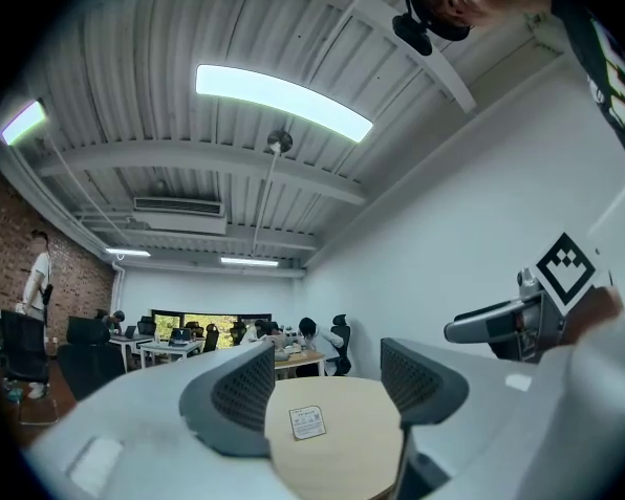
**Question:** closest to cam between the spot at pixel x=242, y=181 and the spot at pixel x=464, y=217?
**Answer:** spot at pixel x=464, y=217

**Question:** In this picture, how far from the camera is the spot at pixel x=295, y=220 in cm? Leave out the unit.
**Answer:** 293

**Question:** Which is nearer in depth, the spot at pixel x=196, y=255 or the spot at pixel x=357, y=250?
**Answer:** spot at pixel x=357, y=250

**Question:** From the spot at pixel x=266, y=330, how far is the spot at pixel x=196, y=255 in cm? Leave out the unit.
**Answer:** 280

